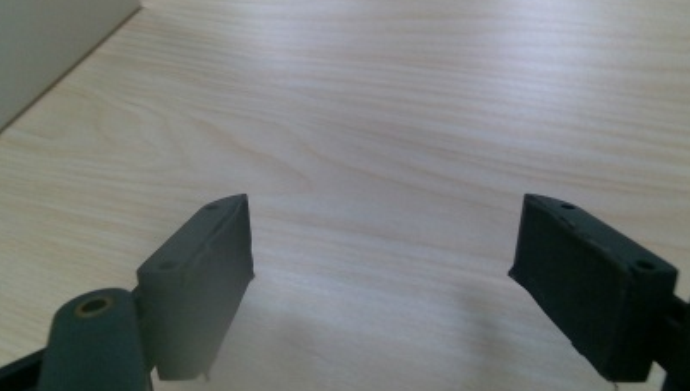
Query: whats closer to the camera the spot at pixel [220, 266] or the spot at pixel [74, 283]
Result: The spot at pixel [220, 266], by the look of it.
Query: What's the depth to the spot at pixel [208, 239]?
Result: Somewhere near 74 mm.
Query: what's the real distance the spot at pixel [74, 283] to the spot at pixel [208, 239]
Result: Estimated: 99 mm.
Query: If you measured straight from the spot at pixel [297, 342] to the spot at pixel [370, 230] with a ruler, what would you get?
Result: approx 47 mm
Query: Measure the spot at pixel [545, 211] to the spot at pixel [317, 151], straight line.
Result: roughly 100 mm
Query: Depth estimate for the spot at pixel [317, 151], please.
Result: The depth is 162 mm.
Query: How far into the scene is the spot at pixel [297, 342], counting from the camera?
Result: Maybe 122 mm.
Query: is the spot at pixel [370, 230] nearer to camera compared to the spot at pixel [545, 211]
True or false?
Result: False.
